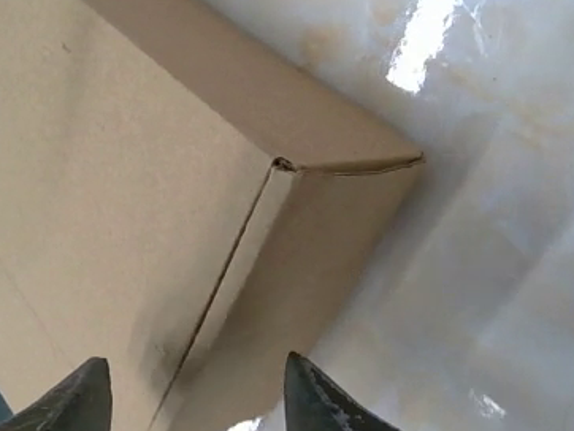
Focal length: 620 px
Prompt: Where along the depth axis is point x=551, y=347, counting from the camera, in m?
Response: Around 0.141 m.

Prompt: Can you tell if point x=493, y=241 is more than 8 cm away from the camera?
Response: yes

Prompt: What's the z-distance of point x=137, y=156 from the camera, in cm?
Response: I'd say 14.4 cm.

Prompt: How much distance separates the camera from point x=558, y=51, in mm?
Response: 137 mm from the camera.

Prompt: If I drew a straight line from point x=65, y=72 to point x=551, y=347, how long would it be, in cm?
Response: 13.5 cm

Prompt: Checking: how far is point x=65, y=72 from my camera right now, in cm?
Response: Close to 16.1 cm.

